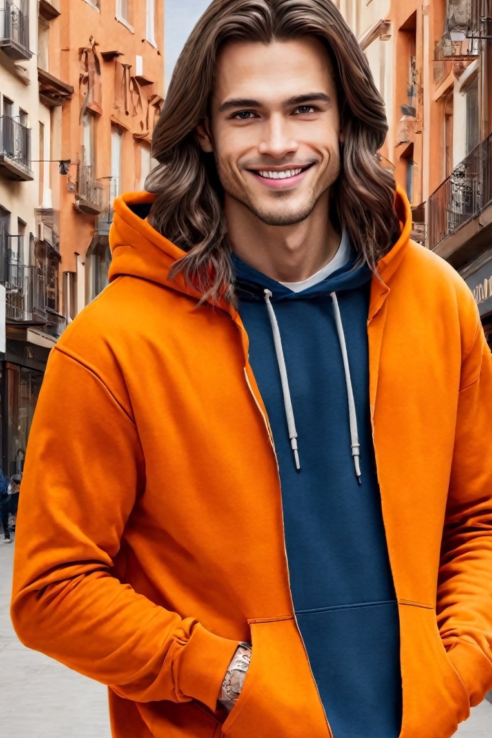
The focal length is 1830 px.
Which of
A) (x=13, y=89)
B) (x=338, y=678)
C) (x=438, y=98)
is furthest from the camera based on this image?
(x=13, y=89)

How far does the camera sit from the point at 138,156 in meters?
62.0

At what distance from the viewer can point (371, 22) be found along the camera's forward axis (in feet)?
149

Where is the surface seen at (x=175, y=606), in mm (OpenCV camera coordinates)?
(-95, 317, 2426)

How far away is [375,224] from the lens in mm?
2593

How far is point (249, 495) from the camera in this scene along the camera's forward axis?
7.86 ft

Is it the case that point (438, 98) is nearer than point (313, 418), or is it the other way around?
point (313, 418)

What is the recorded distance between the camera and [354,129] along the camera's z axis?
8.64 ft

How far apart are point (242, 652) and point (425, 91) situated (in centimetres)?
3492

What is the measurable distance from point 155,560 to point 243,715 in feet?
0.83

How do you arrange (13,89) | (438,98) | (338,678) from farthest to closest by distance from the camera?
1. (13,89)
2. (438,98)
3. (338,678)

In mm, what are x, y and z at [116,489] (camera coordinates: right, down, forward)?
(-172, 160, 2415)

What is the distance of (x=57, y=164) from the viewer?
5183 centimetres

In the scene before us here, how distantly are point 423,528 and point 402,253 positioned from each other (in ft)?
1.32

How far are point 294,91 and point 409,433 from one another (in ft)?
1.65

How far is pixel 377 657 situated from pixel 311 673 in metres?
0.10

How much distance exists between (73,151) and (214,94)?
165 ft

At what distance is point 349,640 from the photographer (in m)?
2.38

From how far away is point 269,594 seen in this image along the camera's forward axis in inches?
93.2

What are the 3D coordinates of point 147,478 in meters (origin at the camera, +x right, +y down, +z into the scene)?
(-0.13, 0.15, 2.43)

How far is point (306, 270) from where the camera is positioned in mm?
2599

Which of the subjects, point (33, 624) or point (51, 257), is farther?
point (51, 257)

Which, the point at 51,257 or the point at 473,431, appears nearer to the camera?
the point at 473,431
